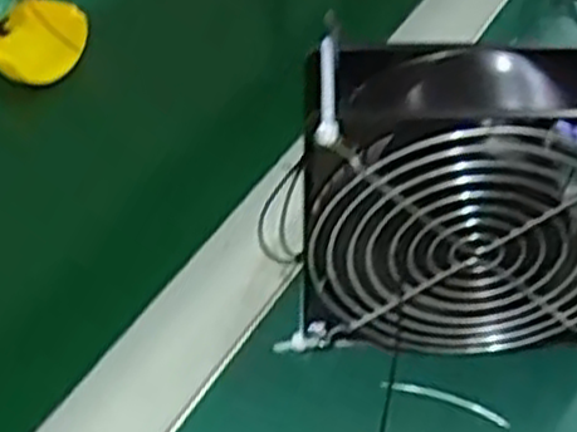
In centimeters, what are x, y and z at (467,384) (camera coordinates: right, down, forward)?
(6.8, 6.3, 35.8)

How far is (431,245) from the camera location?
12.59 inches

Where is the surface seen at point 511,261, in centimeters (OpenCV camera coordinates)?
(7.8, 1.6, 32.6)

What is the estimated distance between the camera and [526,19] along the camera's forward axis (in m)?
0.530

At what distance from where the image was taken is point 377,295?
0.341m

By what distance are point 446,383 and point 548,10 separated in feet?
0.848

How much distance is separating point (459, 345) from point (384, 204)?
84 mm

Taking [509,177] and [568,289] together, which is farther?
[568,289]

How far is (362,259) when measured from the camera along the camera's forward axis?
1.074 feet

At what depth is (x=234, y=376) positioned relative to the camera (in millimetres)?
365

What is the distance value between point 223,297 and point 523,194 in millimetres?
139

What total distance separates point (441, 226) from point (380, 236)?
0.070ft

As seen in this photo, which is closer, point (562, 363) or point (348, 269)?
point (348, 269)

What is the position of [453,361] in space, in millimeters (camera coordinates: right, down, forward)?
(64, 55, 364)

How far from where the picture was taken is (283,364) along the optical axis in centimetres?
36.7

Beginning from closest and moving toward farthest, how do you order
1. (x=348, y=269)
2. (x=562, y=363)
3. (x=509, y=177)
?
1. (x=509, y=177)
2. (x=348, y=269)
3. (x=562, y=363)

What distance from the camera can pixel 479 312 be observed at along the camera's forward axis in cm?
34.6

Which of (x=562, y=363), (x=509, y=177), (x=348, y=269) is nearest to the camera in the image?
(x=509, y=177)

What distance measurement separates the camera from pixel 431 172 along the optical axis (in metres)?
0.295

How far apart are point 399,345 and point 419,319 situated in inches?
0.71

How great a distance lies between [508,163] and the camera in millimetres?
293
